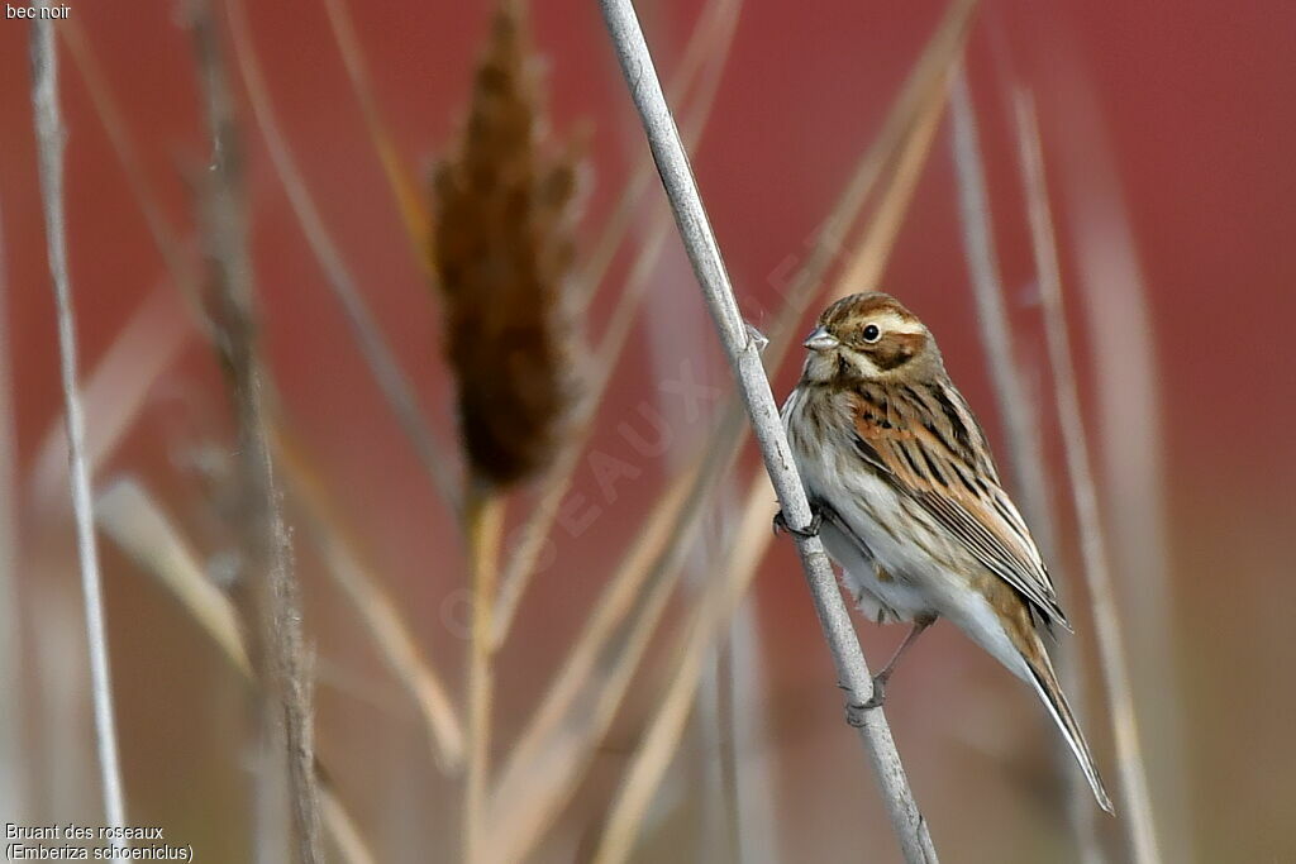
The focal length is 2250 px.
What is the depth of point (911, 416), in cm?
61.9
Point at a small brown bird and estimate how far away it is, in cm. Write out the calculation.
Position in the image: (919, 499)
Opposite edges: (822, 316), (1105, 810)
Apparent size = sqrt((1105 - 822)^2 + (810 - 316)^2) = 569 px
True size: about 15.5 cm
Distance = focal length * true size / apparent size = 2250 * 15.5 / 569 = 61.3 cm
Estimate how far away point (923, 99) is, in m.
0.51
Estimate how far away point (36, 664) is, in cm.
56.9
